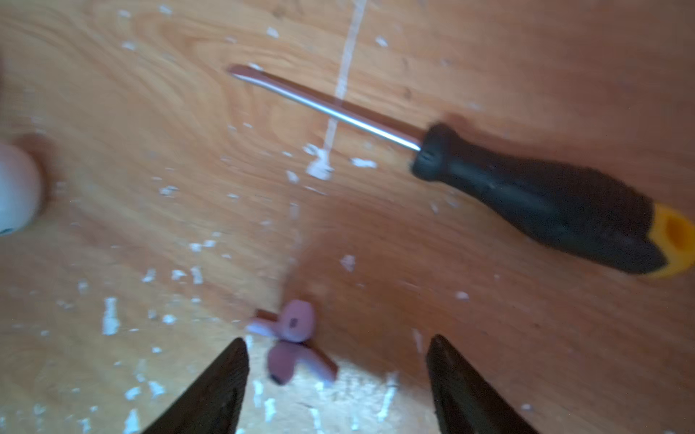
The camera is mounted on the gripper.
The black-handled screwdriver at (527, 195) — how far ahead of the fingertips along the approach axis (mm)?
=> That'd be 12 mm.
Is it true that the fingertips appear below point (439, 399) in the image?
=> No.
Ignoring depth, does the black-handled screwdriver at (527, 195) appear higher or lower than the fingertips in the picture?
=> The black-handled screwdriver at (527, 195) is higher in the picture.
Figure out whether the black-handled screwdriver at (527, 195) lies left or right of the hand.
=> Right.
